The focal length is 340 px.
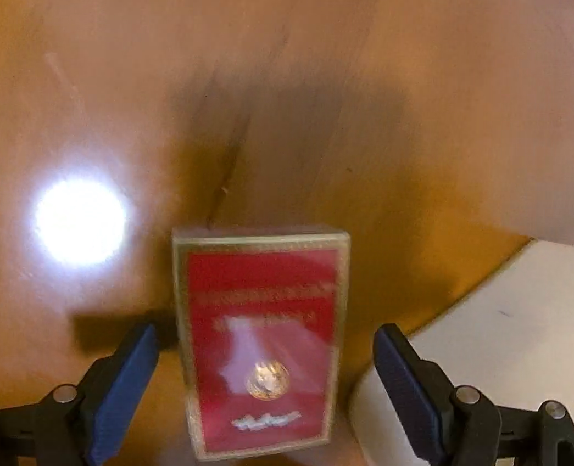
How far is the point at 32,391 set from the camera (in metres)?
0.116

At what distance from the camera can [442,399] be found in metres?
0.074

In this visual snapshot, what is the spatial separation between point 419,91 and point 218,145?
0.336 ft

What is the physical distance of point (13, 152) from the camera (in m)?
0.101

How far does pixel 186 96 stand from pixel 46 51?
6.7cm

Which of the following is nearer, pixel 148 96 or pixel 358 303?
pixel 148 96

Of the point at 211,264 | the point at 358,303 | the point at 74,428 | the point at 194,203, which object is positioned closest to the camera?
the point at 74,428

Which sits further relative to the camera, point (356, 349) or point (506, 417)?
point (356, 349)

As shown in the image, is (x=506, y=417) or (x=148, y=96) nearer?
(x=506, y=417)

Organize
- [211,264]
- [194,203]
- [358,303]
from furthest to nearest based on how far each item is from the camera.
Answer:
1. [358,303]
2. [194,203]
3. [211,264]

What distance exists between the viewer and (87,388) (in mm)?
71

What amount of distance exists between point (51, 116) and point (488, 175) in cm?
22.2

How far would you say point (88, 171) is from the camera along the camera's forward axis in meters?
0.112

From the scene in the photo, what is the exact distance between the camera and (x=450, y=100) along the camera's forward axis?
6.10 inches

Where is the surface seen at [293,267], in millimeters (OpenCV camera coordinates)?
(2, 12, 116)

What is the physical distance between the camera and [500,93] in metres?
0.166

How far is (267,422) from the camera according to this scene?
0.123 meters

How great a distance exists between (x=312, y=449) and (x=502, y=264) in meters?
0.165

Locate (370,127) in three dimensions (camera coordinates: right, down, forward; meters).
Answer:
(0.038, -0.048, 0.144)

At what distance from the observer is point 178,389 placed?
0.139 meters

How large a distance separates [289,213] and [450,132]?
0.098 meters

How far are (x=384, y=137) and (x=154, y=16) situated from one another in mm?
114

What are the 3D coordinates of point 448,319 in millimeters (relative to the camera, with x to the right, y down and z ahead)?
(89, 47, 166)
